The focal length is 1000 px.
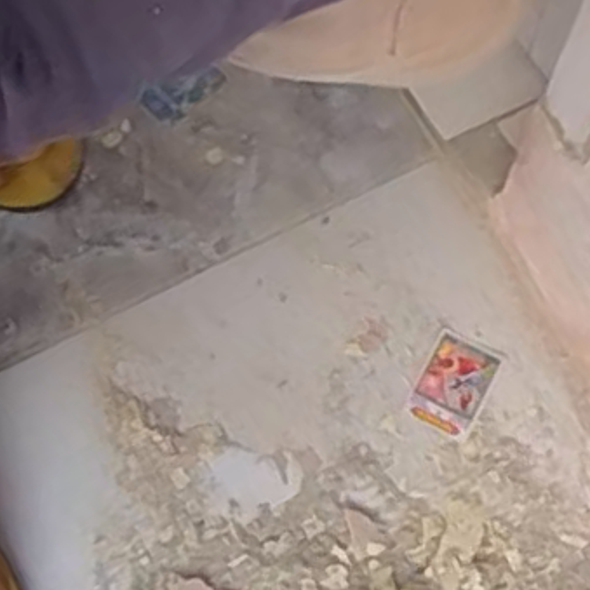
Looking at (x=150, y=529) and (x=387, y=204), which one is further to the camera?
(x=387, y=204)

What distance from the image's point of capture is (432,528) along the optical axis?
2.028ft

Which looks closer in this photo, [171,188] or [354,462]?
[354,462]

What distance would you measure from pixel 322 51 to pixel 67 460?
32.3cm

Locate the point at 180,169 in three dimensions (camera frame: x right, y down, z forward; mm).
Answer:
(-81, -88, 708)

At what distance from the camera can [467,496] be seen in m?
0.63

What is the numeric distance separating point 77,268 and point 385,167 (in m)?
0.22

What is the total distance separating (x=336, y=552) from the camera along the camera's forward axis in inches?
24.12

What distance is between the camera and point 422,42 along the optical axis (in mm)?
456

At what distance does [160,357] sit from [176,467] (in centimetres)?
7.3

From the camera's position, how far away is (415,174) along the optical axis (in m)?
0.70

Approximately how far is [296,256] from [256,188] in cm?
5.9

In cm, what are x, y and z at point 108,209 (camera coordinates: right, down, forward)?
(-13.0, -6.0, 70.2)

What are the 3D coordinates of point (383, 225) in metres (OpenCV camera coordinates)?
(0.061, -0.048, 0.689)

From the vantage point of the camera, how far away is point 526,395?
25.48 inches

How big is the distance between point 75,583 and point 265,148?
317 millimetres

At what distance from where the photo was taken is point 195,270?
0.68m

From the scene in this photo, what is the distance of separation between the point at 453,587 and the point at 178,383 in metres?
0.21

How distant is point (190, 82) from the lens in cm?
72.3

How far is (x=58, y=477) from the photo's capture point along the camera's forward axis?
637 millimetres
